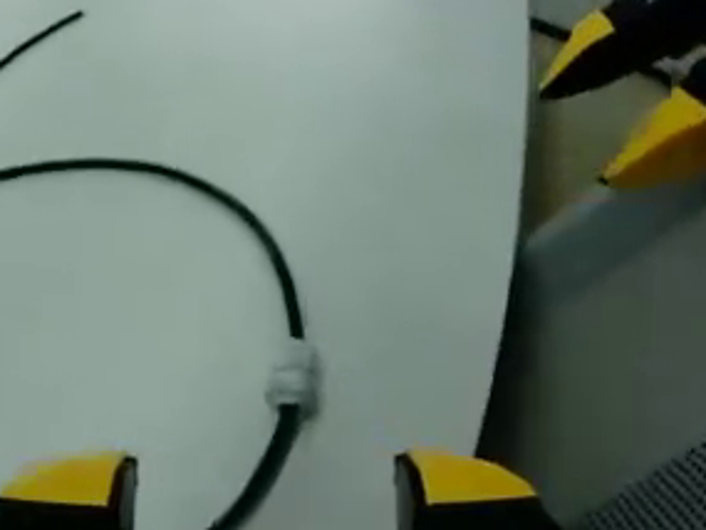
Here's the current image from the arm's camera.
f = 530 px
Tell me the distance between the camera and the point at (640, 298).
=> approximately 8.8 in
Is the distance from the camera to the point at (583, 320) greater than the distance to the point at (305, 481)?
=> yes
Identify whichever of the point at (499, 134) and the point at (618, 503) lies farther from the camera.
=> the point at (499, 134)
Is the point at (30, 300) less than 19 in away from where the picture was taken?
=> yes
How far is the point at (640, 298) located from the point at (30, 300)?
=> approximately 11.9 in
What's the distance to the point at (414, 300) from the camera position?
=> approximately 10.8 in
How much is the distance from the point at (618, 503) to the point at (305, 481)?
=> approximately 5.2 in
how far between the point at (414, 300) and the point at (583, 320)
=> approximately 3.6 in
